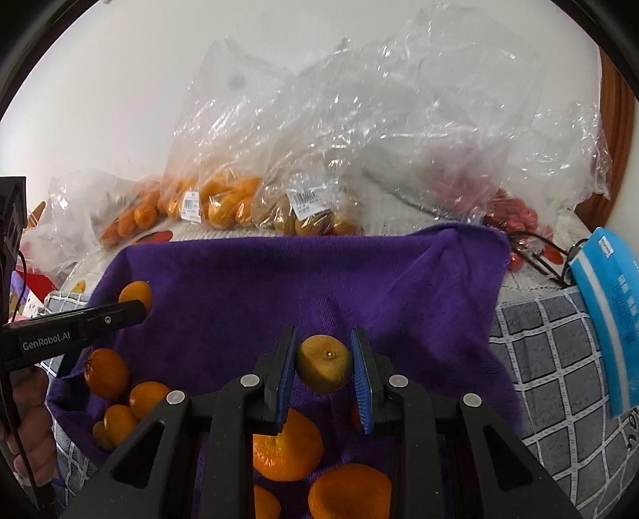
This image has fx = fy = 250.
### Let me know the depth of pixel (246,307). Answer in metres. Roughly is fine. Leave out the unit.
0.18

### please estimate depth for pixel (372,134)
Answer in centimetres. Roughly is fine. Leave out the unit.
17

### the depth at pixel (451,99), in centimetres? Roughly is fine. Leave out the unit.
11

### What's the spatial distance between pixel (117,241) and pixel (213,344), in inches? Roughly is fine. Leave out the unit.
12

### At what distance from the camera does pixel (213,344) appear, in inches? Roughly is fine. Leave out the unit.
6

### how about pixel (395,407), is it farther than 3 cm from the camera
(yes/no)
Yes.

